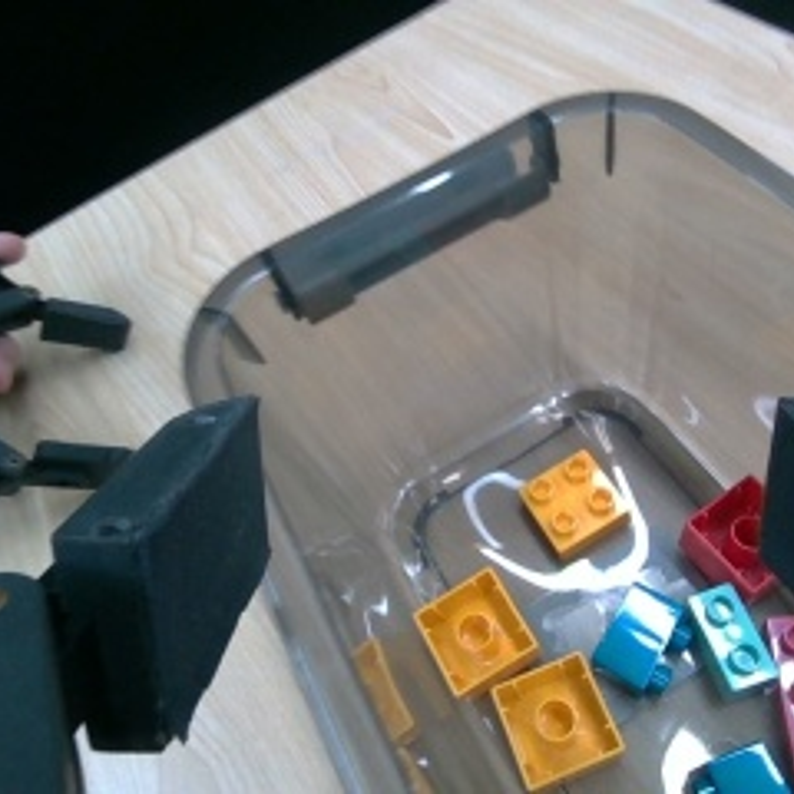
From the viewpoint of someone looking back toward the camera, is the hollow square orange plastic brick @ (474, 630) left of the red block @ (716, 537)? no
Pulling the bin @ (587, 292) to centre it in the picture: is the trailing edge its left or right side? right
Is a leftward sweep from the image centre the one that risks meeting the red block @ (716, 537)? no
